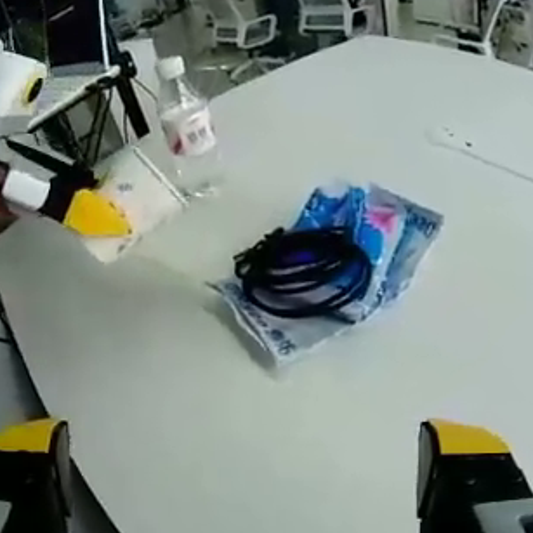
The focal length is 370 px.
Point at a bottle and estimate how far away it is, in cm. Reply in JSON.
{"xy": [184, 108], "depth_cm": 37.8}
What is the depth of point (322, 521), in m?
0.185
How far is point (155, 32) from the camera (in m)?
4.664
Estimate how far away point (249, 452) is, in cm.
23.2
